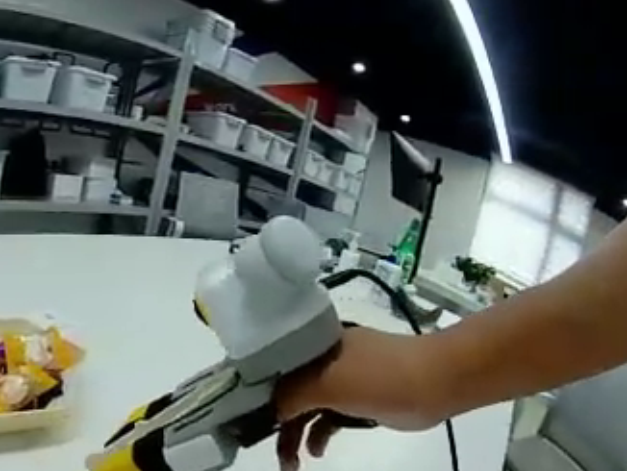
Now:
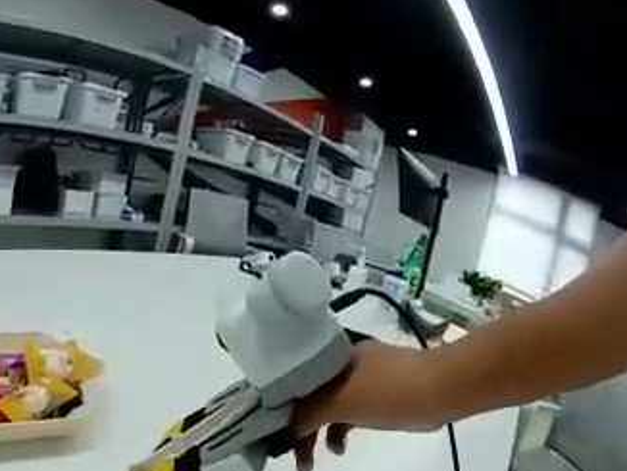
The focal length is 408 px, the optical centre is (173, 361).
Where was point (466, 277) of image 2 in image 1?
[459, 263]
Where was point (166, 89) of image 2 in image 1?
[156, 73]
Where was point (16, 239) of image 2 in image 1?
[4, 224]
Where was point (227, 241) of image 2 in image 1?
[218, 225]
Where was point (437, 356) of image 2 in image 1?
[430, 341]
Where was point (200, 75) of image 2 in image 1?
[191, 59]
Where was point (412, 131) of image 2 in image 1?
[405, 117]
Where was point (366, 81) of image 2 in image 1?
[359, 66]
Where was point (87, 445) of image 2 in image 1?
[64, 436]
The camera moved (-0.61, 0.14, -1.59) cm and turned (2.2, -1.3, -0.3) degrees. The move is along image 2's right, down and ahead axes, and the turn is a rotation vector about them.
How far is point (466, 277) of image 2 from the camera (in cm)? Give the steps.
In image 1: (459, 263)
Lens distortion: too large to triangulate
Depth ≈ 304.9 cm
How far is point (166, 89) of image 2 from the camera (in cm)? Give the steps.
In image 1: (156, 73)
Lens distortion: too large to triangulate
Depth ≈ 263.1 cm
